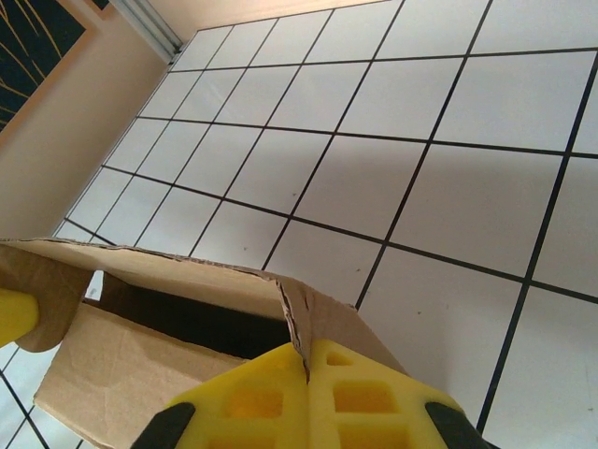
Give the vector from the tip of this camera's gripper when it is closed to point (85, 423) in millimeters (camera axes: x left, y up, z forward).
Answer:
(89, -45, 57)

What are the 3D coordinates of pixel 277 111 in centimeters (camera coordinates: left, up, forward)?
(2.5, 13.9, 44.0)

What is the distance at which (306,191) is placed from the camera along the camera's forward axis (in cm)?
35.9

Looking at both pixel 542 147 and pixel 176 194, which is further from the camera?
pixel 176 194

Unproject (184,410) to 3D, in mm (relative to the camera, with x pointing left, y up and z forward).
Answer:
(19, -31, 62)

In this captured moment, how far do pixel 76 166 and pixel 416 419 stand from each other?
29.01 inches

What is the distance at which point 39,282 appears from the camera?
6.49 inches

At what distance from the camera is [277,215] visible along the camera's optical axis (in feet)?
1.186

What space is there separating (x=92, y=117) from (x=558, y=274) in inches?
28.31

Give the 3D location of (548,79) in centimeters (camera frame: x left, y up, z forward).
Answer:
(-19.9, 11.8, 29.1)

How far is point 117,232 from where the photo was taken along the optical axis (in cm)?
48.3

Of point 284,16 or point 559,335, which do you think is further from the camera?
point 284,16

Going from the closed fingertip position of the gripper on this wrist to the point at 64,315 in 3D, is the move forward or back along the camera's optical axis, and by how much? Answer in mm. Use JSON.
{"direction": "forward", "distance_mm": 77}

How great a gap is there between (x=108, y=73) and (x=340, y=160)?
0.536 m

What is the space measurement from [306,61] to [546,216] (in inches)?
13.09

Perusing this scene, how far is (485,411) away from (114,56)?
0.757 metres

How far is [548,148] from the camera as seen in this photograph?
0.872 ft

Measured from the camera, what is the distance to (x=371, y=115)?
365 mm

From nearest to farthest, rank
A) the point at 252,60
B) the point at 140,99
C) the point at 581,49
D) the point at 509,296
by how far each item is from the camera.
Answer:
the point at 509,296 → the point at 581,49 → the point at 252,60 → the point at 140,99

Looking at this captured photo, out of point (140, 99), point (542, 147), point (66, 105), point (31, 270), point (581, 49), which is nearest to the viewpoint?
point (31, 270)

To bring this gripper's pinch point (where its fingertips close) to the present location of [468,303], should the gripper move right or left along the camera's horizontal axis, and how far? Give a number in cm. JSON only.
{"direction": "right", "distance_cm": 11.1}

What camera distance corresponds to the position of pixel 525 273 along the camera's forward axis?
236mm

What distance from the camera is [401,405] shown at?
6.2 cm

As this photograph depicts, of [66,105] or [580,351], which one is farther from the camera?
[66,105]

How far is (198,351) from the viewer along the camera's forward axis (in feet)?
0.435

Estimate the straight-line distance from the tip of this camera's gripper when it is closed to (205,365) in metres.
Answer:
0.053

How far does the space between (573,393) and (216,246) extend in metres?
0.306
